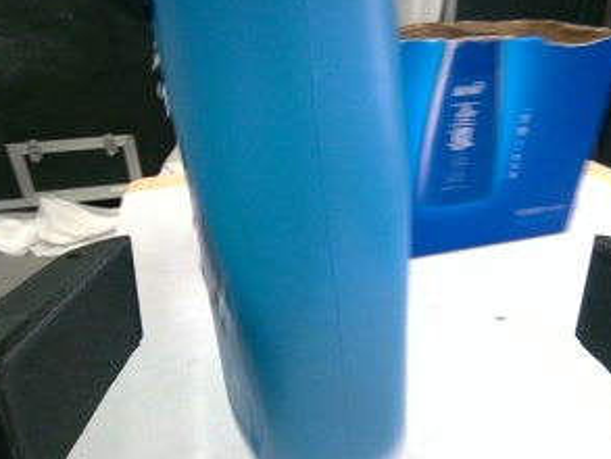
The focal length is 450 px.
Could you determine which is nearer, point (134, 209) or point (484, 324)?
point (484, 324)

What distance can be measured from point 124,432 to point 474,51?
300mm

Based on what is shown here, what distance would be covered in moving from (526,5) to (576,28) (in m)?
1.365

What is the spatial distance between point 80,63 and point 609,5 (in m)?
1.694

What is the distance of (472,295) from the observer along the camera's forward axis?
1.034 ft

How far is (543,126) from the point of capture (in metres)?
0.328

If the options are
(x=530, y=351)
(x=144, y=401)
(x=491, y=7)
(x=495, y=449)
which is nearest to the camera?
(x=495, y=449)

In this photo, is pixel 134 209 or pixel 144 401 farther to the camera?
pixel 134 209

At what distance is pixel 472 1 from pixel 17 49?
163.3 centimetres

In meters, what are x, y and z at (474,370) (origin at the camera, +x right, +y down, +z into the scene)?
(0.095, 0.080, 0.254)

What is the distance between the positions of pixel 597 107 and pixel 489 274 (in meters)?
0.149

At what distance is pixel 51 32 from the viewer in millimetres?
1592

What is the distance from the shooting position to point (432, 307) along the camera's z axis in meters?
0.304

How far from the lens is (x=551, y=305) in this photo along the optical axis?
0.990ft

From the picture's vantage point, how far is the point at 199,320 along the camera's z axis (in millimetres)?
301

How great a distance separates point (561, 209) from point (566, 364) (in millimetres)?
165

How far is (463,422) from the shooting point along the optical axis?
0.737 feet

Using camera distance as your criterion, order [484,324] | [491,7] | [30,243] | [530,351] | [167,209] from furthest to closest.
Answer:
1. [30,243]
2. [491,7]
3. [167,209]
4. [484,324]
5. [530,351]

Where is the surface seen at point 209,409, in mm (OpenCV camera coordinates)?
(-50, 94, 238)

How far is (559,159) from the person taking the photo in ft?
1.138

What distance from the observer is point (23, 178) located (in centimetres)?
183.9

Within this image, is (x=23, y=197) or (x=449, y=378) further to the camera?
(x=23, y=197)

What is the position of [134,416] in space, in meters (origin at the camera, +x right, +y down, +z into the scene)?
(-0.088, 0.096, 0.236)
